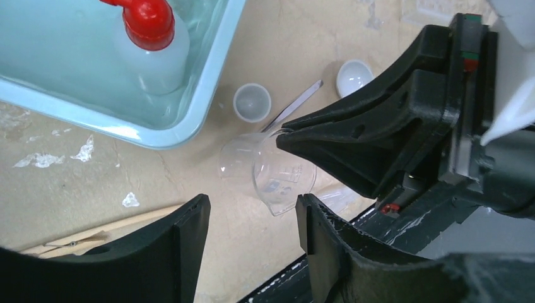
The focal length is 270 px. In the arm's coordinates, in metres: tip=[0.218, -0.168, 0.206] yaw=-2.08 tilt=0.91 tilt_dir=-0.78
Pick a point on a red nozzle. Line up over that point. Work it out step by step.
Red nozzle: at (154, 38)
Going straight down, the gripper lands at: (212, 178)
Offset right in the picture ≈ -0.058 m
Offset up in the picture ≈ 0.105 m
Picture right, in the arm's axes = (cos(yaw), sin(yaw)) = (cos(-2.08), sin(-2.08)) = (-0.487, -0.873)
Picture up, in the arm's axes = (-sin(yaw), cos(yaw)) = (0.873, -0.487)
Move = offset right · picture right + offset up · picture up = -0.058 · (-0.487, -0.873) + 0.105 · (0.873, -0.487) = (0.120, -0.001) m
New position = tip + move = (0.218, -0.168) + (0.120, -0.001) = (0.338, -0.169) m
Length of the move = √(0.120² + (-0.001)²) = 0.120 m
Already lined up (within 0.02 m)? 0.120 ≥ 0.02, so no
